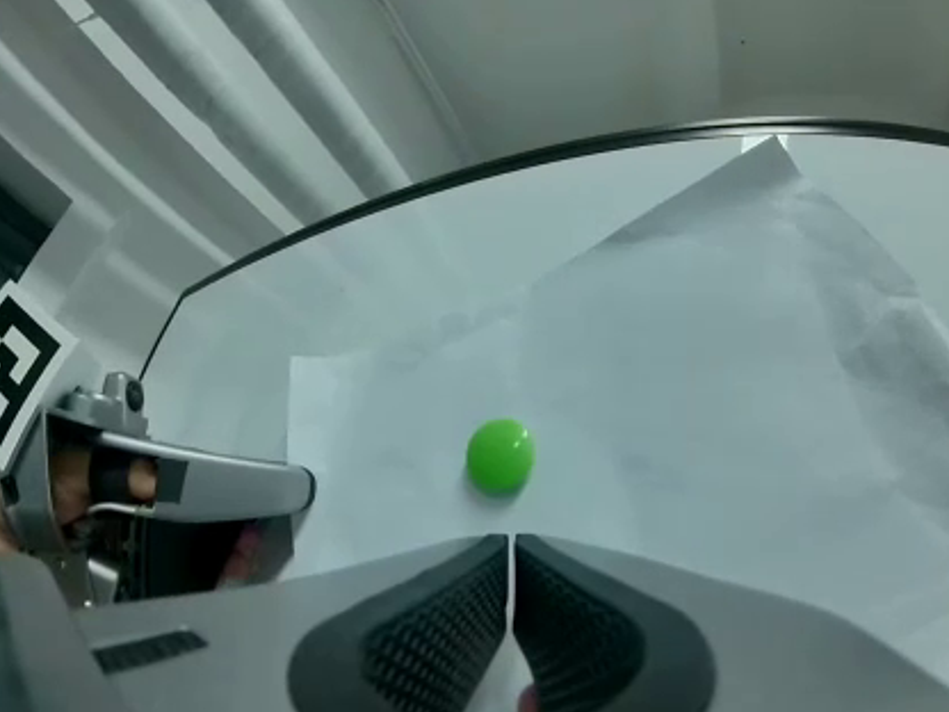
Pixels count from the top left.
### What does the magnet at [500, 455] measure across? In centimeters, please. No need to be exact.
~3 centimeters.

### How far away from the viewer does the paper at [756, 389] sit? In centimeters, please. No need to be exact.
~12 centimeters.

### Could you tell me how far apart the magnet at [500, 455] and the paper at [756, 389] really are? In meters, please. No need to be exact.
~0.10 meters.

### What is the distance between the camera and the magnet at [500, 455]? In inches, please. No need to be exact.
~5 inches.

